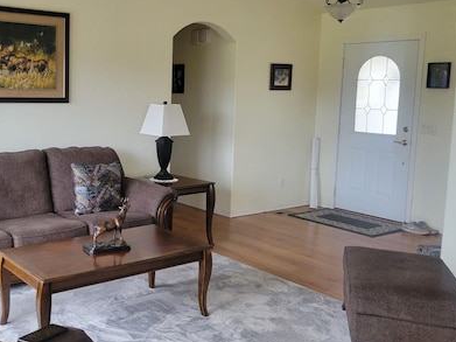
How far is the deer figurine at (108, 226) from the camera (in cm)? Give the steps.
Edge pixels: (124, 198), (118, 247)
Actual span ~ 28.8 cm
Span in pixels = sqrt((124 - 118)**2 + (247 - 198)**2) = 49 px
Focal length ~ 530 px
Depth = focal length * actual span / span in pixels = 530 * 28.8 / 49 = 311.5 cm
